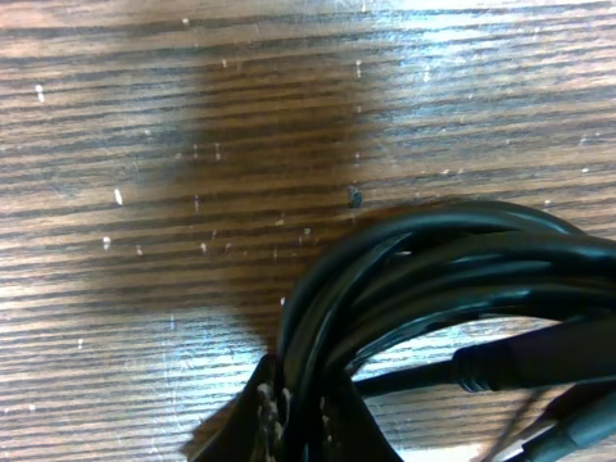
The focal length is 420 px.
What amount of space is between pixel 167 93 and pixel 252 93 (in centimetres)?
1.6

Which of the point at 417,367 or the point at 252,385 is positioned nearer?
the point at 252,385

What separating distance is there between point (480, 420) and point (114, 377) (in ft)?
0.306

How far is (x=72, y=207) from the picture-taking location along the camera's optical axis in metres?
0.085

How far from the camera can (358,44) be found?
0.076 metres

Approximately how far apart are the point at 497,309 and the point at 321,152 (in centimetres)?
4.9

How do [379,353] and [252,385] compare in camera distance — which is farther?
[379,353]

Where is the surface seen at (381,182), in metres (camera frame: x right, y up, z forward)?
(0.015, 0.010, 0.086)

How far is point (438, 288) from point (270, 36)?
0.193 feet

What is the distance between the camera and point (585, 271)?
0.082m

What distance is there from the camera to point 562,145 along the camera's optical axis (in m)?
0.084

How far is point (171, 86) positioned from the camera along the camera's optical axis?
0.255 feet

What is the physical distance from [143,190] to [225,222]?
18 millimetres

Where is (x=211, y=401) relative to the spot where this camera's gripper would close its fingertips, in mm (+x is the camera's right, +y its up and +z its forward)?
(-24, -9, 9)

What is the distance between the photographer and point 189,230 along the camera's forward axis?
88 millimetres

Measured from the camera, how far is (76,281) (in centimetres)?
9.2

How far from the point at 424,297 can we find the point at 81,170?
2.91 inches

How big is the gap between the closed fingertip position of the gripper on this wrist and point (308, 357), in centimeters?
1.2

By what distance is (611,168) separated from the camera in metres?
0.086

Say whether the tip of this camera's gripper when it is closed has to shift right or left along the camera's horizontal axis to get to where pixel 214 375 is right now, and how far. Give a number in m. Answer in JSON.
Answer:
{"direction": "left", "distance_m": 0.022}

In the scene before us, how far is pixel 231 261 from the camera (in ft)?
0.298

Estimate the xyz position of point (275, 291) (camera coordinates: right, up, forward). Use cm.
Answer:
(-0.7, -1.4, 9.4)

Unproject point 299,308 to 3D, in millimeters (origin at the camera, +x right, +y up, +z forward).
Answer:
(-2, -17, 90)

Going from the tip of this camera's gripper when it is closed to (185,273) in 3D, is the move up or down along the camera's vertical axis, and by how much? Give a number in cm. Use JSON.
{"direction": "up", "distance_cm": 2.4}
